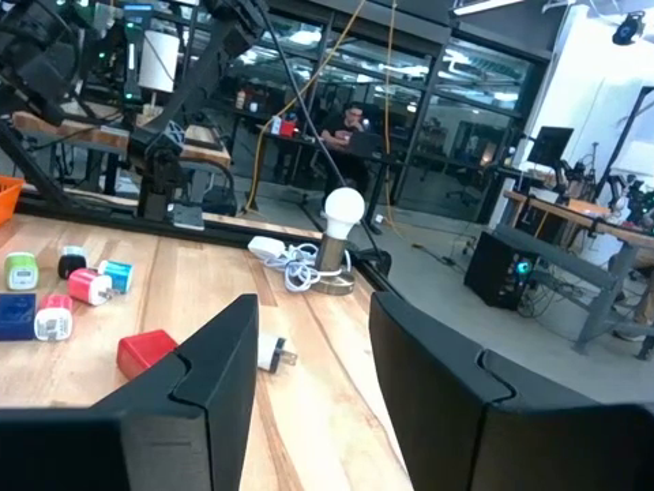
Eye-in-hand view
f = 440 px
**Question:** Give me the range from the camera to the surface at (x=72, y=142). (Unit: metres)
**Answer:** 1.60 metres

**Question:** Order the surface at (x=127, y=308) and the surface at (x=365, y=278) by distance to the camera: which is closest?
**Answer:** The surface at (x=127, y=308)

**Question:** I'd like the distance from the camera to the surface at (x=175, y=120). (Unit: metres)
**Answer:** 0.67 metres

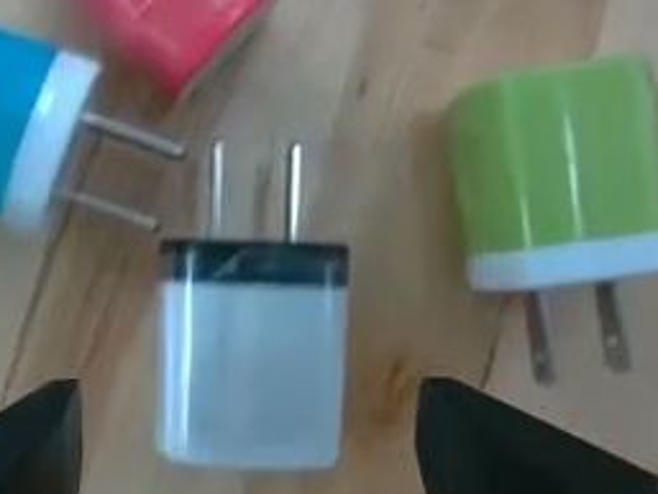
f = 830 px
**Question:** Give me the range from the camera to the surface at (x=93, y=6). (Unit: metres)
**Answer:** 0.12 metres

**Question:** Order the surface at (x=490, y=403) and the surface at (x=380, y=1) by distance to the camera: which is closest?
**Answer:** The surface at (x=490, y=403)

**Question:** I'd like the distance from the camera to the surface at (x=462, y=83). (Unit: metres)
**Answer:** 0.16 metres

